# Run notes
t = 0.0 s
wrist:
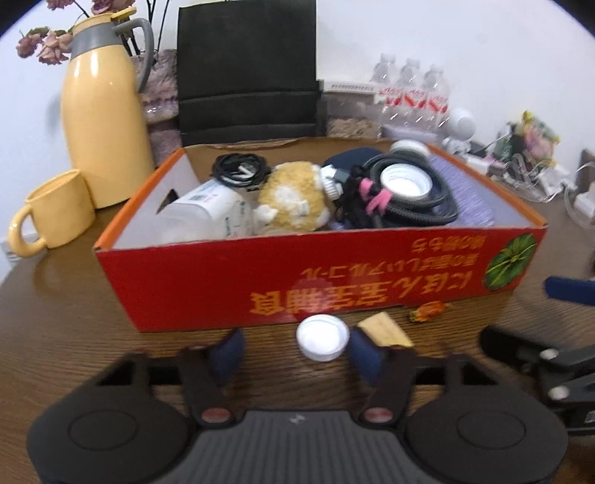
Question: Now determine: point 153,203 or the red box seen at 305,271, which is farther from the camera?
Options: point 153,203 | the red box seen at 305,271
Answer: point 153,203

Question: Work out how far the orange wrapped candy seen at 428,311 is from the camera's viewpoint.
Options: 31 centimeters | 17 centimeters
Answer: 17 centimeters

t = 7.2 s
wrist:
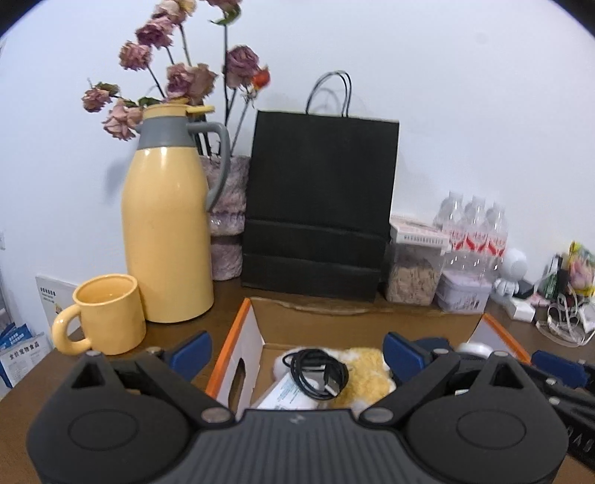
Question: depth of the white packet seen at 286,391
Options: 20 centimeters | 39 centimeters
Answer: 20 centimeters

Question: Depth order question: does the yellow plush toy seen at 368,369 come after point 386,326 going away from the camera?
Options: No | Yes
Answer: No

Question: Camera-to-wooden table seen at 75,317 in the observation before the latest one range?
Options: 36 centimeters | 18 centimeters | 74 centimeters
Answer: 18 centimeters

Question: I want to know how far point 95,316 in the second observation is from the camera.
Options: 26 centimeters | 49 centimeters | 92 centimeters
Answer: 26 centimeters

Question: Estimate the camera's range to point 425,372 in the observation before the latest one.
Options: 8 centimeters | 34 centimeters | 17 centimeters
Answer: 8 centimeters

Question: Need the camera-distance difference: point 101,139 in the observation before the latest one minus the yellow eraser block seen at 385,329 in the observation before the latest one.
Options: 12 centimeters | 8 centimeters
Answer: 12 centimeters

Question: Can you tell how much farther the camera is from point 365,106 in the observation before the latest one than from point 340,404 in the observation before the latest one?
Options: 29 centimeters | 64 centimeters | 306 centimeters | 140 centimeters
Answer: 29 centimeters

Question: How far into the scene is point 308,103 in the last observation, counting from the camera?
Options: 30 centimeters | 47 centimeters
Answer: 47 centimeters

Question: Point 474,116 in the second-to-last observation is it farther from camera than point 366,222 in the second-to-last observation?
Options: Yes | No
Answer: Yes

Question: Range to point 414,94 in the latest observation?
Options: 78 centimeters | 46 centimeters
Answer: 46 centimeters

